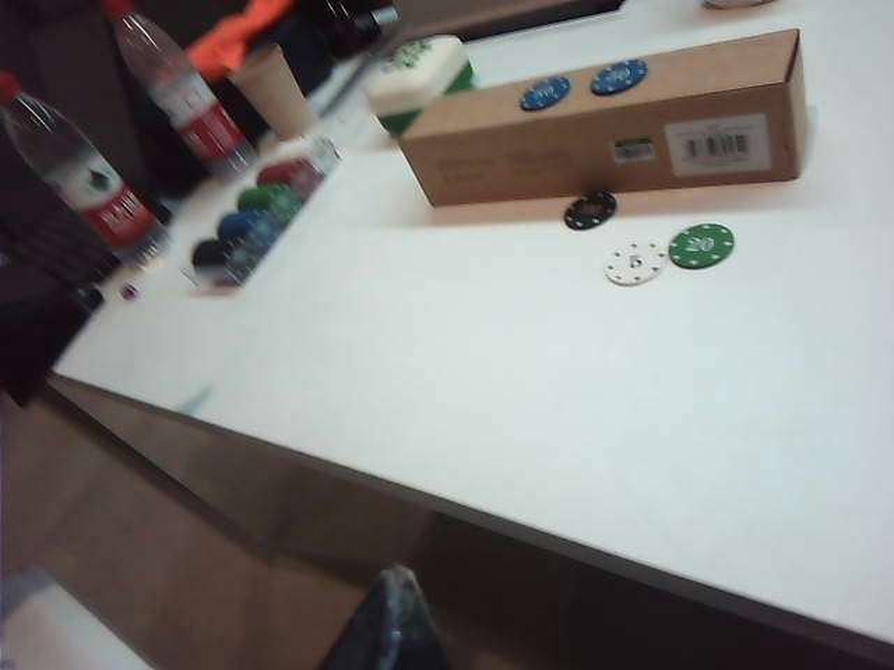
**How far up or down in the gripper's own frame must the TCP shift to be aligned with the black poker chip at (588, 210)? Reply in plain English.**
Shift 3.4 inches down.

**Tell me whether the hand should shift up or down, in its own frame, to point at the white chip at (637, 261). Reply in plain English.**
It's down in the gripper's frame.

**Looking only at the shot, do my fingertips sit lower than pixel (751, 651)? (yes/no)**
No.

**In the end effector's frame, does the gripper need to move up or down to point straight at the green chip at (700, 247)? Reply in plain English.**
The gripper should go down.

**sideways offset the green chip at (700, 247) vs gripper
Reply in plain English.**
Estimate: 6.1 inches right.

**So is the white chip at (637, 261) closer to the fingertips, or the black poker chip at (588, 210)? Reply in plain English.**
the white chip

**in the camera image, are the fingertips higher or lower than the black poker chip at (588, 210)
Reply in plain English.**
The fingertips are lower in the camera image.

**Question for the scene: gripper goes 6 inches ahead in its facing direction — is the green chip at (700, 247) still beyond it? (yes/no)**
yes

